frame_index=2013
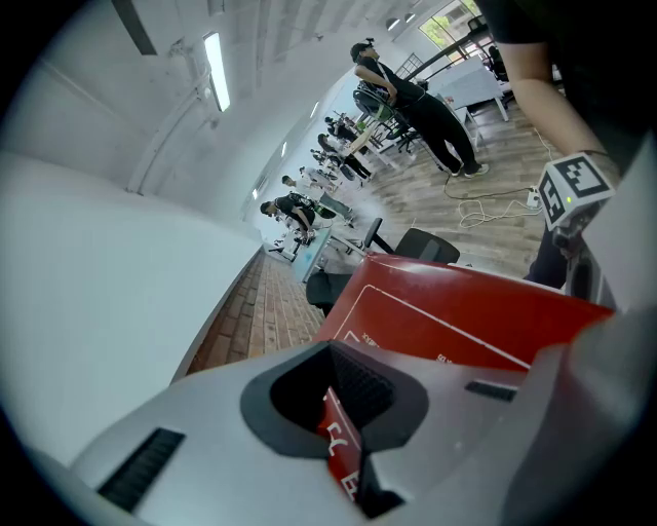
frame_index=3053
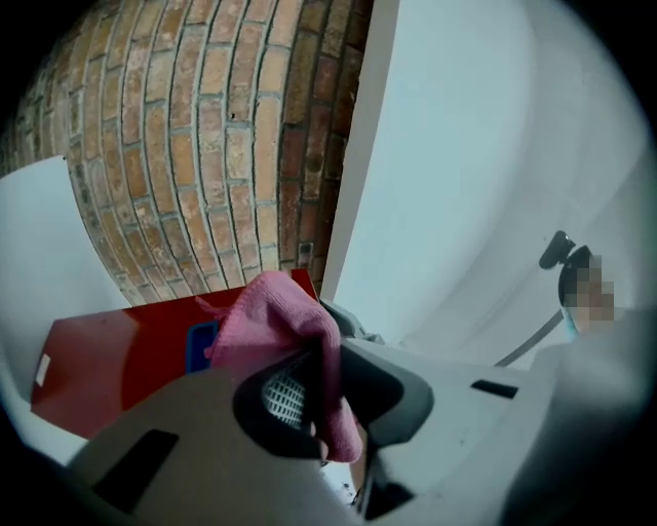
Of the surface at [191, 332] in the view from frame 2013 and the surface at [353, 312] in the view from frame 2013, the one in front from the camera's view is the surface at [353, 312] in the view from frame 2013.
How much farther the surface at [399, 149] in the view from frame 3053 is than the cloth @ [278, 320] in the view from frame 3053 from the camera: 146 mm.
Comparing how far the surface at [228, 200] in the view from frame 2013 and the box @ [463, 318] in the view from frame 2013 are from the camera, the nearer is the box @ [463, 318] in the view from frame 2013.
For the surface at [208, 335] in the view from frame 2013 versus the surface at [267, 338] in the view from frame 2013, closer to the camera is the surface at [208, 335] in the view from frame 2013.
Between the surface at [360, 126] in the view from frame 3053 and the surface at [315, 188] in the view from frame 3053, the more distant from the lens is the surface at [315, 188] in the view from frame 3053.
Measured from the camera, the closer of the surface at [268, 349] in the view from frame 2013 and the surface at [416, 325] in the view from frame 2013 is the surface at [416, 325] in the view from frame 2013.
